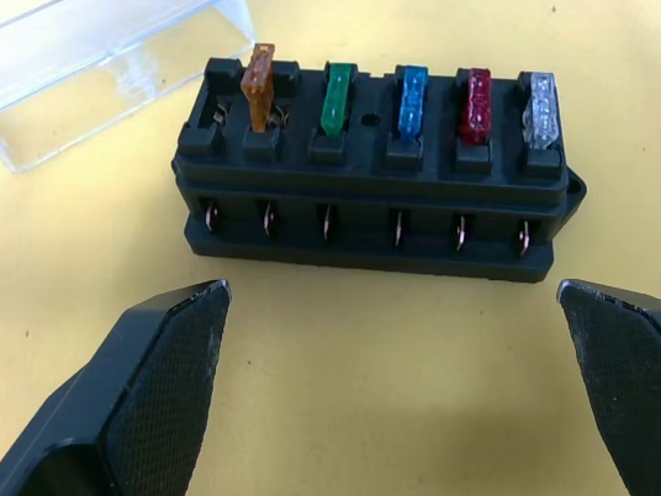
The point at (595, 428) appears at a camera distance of 9.6 centimetres.
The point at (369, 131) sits 11.4 centimetres from the camera.
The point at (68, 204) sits 14.5 centimetres from the camera.
